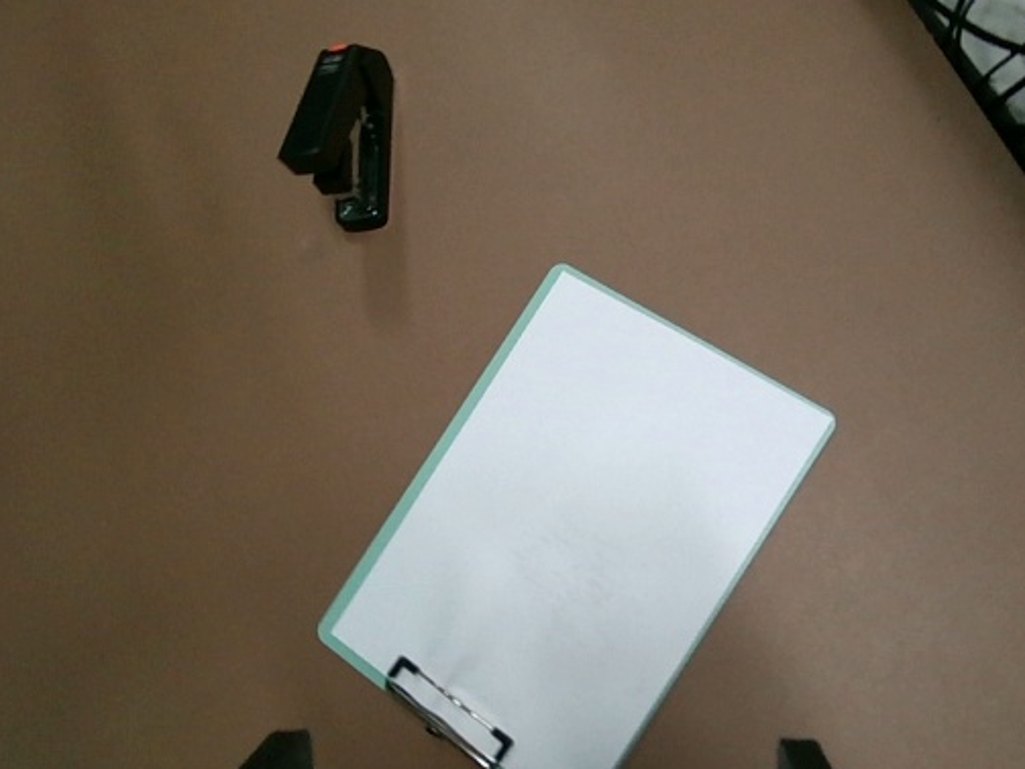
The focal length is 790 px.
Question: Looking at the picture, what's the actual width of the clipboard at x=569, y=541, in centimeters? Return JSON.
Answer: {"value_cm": 21.9}

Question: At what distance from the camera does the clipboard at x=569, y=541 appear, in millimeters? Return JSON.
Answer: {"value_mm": 515}

